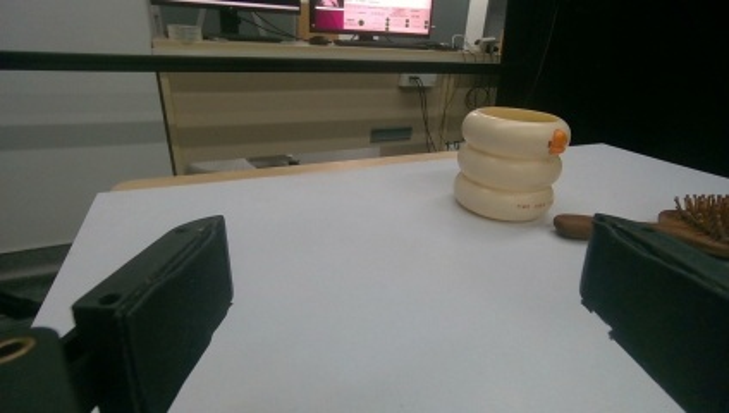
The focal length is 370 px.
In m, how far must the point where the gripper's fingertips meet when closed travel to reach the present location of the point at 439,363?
0.13

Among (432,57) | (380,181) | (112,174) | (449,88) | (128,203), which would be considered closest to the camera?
(128,203)

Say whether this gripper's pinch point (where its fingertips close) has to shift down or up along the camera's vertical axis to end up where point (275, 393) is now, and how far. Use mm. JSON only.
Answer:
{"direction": "down", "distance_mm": 85}

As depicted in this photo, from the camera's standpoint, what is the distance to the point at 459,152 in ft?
1.27

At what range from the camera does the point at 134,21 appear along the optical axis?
45.72 inches

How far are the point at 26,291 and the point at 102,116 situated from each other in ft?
2.11

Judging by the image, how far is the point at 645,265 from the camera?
72 millimetres

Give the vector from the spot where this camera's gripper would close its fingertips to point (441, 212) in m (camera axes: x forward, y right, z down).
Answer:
(0.276, 0.069, -0.001)

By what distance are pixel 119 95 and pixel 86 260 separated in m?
1.17

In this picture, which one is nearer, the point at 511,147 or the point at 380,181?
the point at 511,147

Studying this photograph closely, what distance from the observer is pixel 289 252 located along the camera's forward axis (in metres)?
0.30

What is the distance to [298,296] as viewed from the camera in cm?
25.3

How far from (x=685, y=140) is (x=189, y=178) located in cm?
143.8

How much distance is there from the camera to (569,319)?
0.804ft

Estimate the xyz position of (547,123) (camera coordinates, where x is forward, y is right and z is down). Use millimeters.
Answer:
(343, 168, -77)

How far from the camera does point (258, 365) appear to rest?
7.83 inches

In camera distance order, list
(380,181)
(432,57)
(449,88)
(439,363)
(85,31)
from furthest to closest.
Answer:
1. (449,88)
2. (432,57)
3. (85,31)
4. (380,181)
5. (439,363)

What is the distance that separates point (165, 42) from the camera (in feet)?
3.94

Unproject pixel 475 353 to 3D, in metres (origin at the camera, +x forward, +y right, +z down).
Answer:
(0.214, 0.063, 0.085)

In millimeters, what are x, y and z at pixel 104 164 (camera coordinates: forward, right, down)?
(1263, -891, -145)

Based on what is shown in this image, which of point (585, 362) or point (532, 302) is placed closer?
point (585, 362)

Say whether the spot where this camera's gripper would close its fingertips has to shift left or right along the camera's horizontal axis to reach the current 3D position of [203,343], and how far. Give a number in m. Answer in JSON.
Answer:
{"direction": "left", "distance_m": 0.043}

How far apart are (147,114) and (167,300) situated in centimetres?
142.4

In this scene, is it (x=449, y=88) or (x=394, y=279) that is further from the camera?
(x=449, y=88)

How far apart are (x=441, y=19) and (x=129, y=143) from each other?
3.44 metres

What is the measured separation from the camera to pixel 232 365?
0.647ft

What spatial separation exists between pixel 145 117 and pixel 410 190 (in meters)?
1.18
